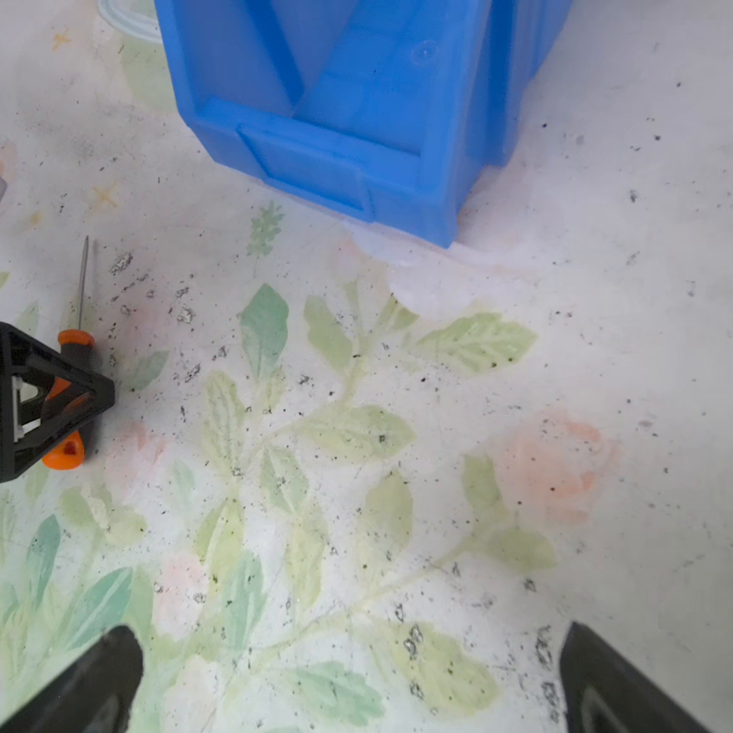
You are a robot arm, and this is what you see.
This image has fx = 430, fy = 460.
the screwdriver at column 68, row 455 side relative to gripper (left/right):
left
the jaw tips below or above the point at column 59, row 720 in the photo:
above
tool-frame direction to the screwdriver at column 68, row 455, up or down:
down
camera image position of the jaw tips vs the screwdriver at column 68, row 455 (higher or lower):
lower
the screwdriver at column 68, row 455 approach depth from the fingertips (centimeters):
14.7
